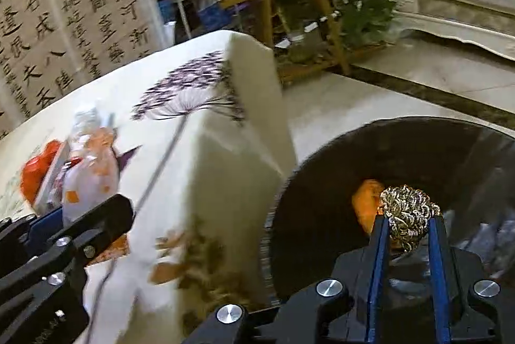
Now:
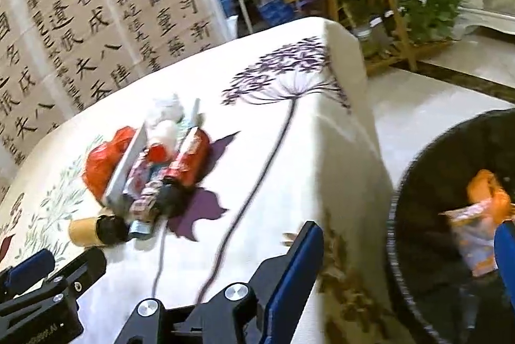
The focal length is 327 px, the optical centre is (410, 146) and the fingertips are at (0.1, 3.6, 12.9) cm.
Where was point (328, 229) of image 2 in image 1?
[196, 235]
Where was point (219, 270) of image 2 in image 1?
[112, 271]
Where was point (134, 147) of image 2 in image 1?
[58, 160]
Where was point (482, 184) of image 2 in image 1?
[366, 194]
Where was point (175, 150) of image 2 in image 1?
[90, 162]
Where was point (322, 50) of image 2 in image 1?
[221, 65]
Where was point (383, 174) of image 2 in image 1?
[278, 182]
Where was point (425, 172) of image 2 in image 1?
[306, 181]
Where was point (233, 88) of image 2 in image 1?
[143, 103]
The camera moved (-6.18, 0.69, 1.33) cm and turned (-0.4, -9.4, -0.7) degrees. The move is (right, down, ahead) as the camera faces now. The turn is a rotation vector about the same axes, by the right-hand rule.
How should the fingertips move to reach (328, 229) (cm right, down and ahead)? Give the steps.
Match in image 1: (196, 235)
Lens distortion: too large to triangulate
Depth by eye ≈ 18.2 cm
Right of the camera ≈ -4.8 cm
Down from the camera ≈ 4.9 cm
Offset = (right, down, depth) - fingertips = (-4.8, 4.9, 18.2) - (0.1, 3.6, 12.9) = (-4.9, 1.3, 5.3) cm
Would the fingertips close on that exact spot? no
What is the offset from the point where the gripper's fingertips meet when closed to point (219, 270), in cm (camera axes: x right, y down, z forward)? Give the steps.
Match in image 1: (112, 271)
Lens distortion: too large to triangulate
Depth by eye ≈ 14.8 cm
Right of the camera ≈ -10.5 cm
Down from the camera ≈ 6.8 cm
Offset = (right, down, depth) - fingertips = (-10.5, 6.8, 14.8) - (0.1, 3.6, 12.9) = (-10.6, 3.2, 1.9) cm
Would the fingertips close on that exact spot? no
